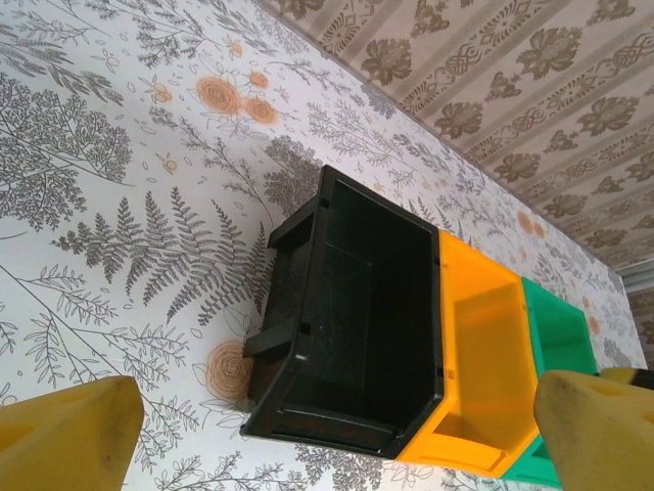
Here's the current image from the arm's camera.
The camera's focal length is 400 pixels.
Question: Does the end effector need a leftward or rightward shift to align with the green bin at x=562, y=347?
Answer: Relative to my fingers, the green bin at x=562, y=347 is on my right.

Question: I want to point straight at the yellow-orange bin at x=482, y=427. In my camera view, up or down?
Answer: In the camera picture, the vertical way to aim at the yellow-orange bin at x=482, y=427 is down.

Question: If the hand keeps moving straight where it points, how far until the fingertips are level with the green bin at x=562, y=347?
Answer: The remaining forward travel before the fingers are even with the green bin at x=562, y=347 is 28.2 cm.

Question: The yellow-orange bin at x=482, y=427 — how far ahead of the fingertips along the approach axis?
Answer: The forward offset of the yellow-orange bin at x=482, y=427 from the gripper's fingertips along the tool axis is 18.3 cm.

Question: Do we move right or left to line up with the yellow-orange bin at x=482, y=427?
Answer: Measured against the claw, the yellow-orange bin at x=482, y=427 lies right.

